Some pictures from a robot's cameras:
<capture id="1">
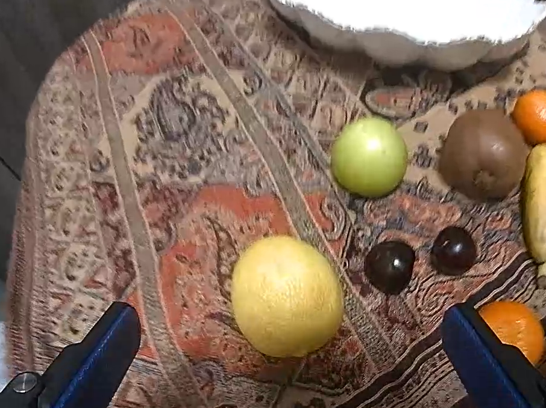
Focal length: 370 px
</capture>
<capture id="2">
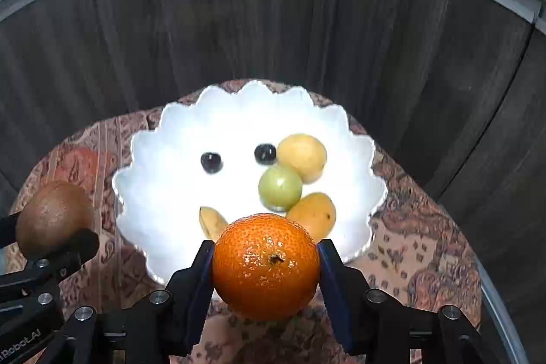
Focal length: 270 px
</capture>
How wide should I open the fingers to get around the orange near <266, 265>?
about 4.4 cm

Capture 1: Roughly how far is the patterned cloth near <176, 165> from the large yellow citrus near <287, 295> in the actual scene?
about 14.5 cm

